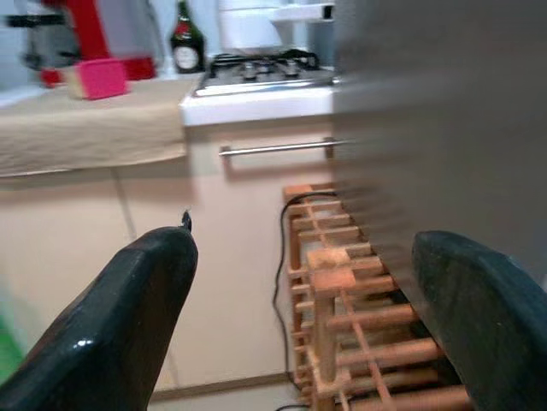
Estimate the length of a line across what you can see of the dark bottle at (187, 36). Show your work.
Real span ≈ 8.2 cm
Endpoints: (172, 36), (203, 36)
Apparent span = 203 - 172 = 31 px
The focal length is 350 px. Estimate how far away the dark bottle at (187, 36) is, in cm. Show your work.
Distance = focal length · real span / apparent span = 350 · 8.2 / 31 = 92.6 cm
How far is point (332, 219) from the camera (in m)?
0.55
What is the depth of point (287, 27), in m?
0.82
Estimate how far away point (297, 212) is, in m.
0.60
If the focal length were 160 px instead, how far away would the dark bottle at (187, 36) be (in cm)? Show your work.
Distance = focal length · real span / apparent span = 160 · 8.2 / 31 = 42.3 cm
